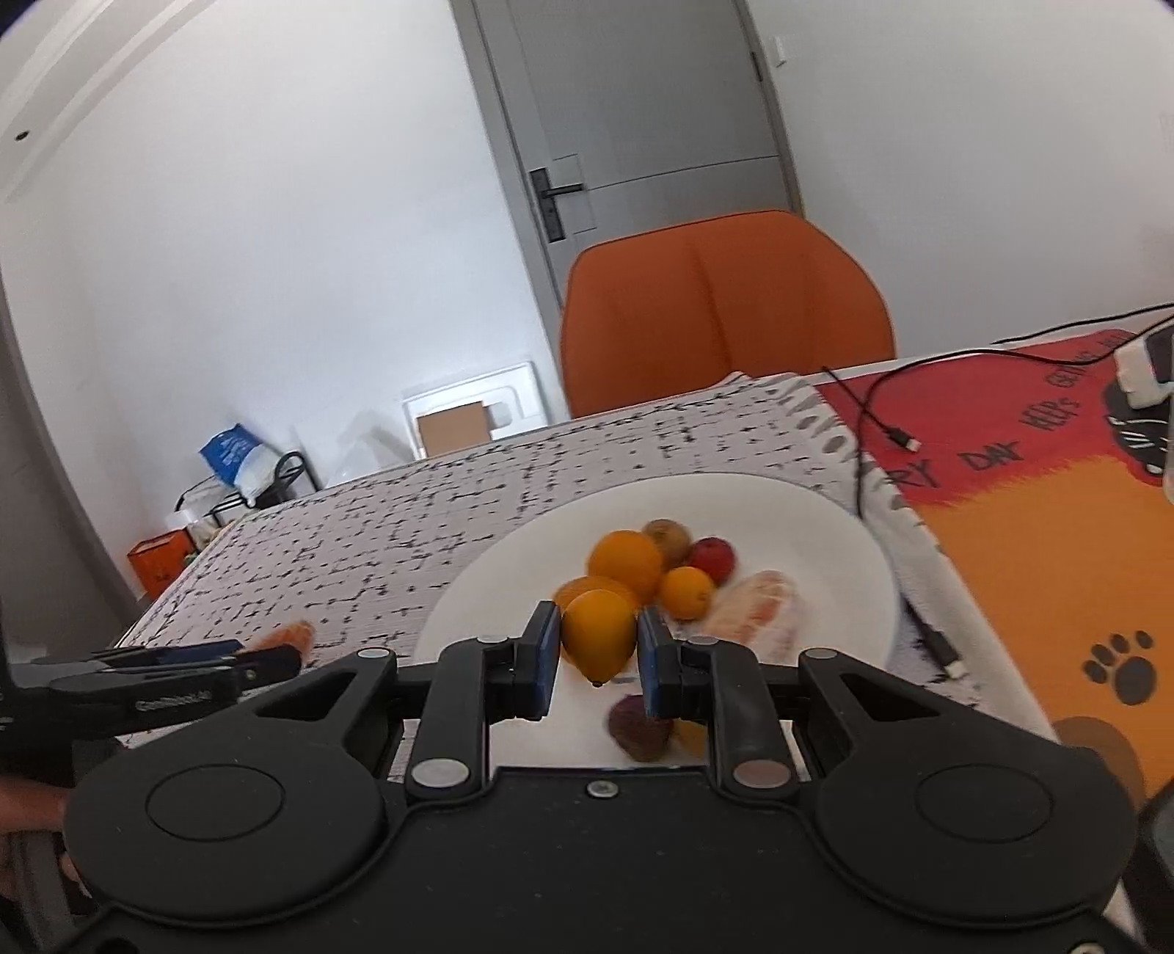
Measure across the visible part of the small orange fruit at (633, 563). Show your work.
Actual size: about 3.4 cm
Endpoints: (596, 543), (660, 579)
Size in pixels = sqrt((660 - 596)^2 + (579 - 543)^2) = 73 px
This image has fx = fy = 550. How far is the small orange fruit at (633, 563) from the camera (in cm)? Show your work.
Depth = focal length * actual size / size in pixels = 550 * 3.4 / 73 = 25.6 cm
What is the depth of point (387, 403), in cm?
177.7
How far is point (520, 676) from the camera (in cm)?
9.3
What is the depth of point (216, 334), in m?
1.61
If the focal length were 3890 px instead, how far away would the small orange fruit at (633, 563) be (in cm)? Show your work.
Depth = focal length * actual size / size in pixels = 3890 * 3.4 / 73 = 181.2 cm
